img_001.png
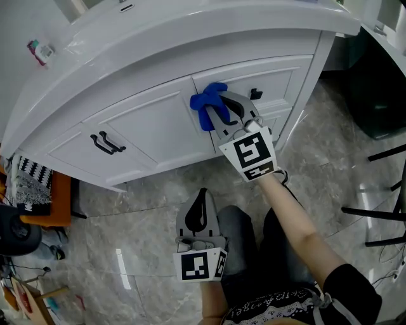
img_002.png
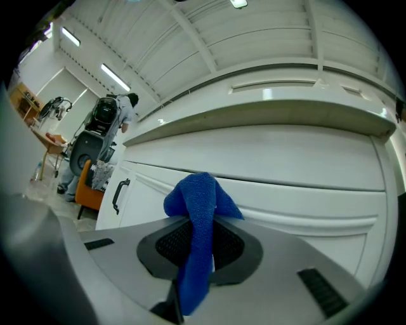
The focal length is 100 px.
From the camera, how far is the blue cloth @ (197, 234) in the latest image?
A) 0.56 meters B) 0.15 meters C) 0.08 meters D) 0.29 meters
C

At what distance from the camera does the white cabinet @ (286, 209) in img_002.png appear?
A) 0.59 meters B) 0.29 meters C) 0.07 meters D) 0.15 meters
C

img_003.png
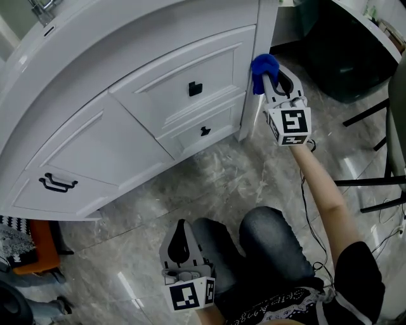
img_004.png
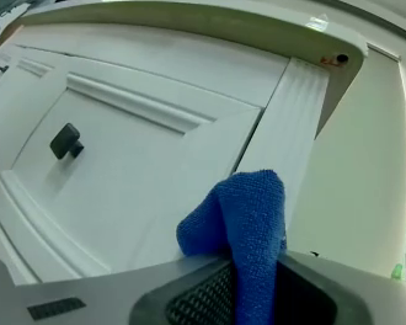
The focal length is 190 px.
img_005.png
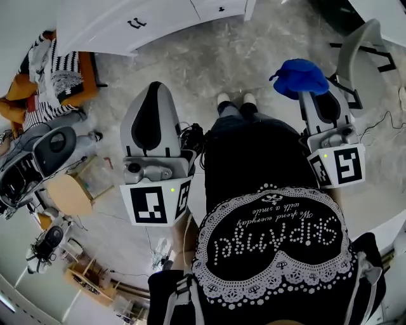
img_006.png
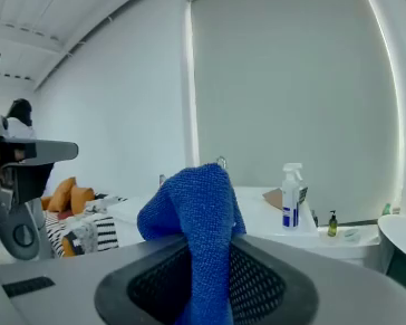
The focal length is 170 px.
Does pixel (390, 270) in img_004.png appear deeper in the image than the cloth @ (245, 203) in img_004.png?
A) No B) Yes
B

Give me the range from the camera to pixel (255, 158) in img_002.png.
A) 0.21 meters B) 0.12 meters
B

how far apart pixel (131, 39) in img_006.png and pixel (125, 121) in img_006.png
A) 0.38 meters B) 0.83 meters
B

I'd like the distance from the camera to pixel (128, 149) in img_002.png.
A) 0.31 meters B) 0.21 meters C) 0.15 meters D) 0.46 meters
D

